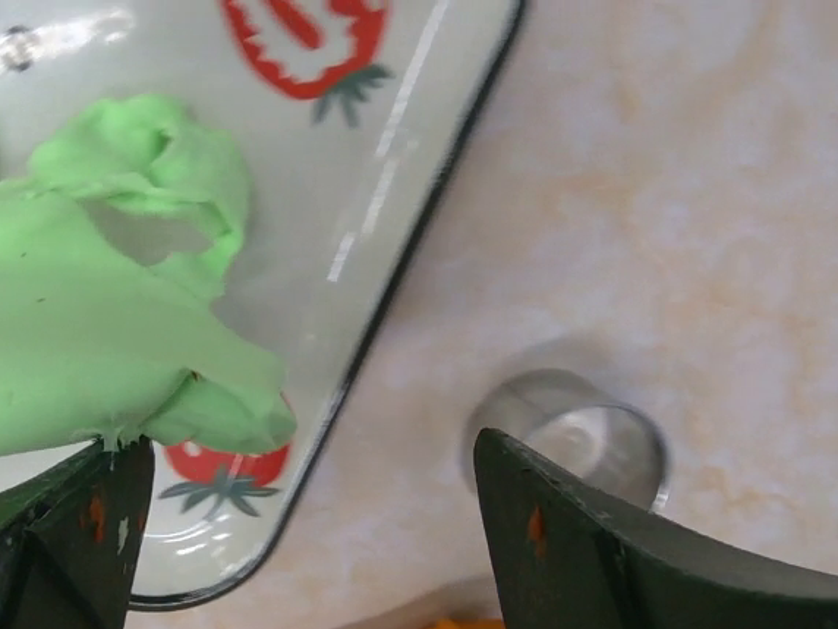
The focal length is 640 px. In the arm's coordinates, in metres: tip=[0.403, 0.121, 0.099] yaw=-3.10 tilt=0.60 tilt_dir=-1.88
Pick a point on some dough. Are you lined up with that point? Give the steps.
Dough: pixel (56, 323)
Where the gripper would land if lowered straight down: (262, 350)
Gap right in the picture ≈ -0.050 m
Gap up in the picture ≈ 0.035 m
Picture right, in the arm's axes = (cos(yaw), sin(yaw)) = (cos(-3.10), sin(-3.10)) = (-0.999, -0.042)
Picture up, in the arm's axes = (-sin(yaw), cos(yaw)) = (0.042, -0.999)
Move = gap right * picture right + gap up * picture up = -0.050 * (-0.999, -0.042) + 0.035 * (0.042, -0.999) = (0.051, -0.033) m
Goal = tip + move = (0.403, 0.121) + (0.051, -0.033) = (0.454, 0.088) m
Distance to move = sqrt(0.051^2 + (-0.033)^2) = 0.061 m
Lined up (within 0.02 m)? 0.061 >= 0.02, so no
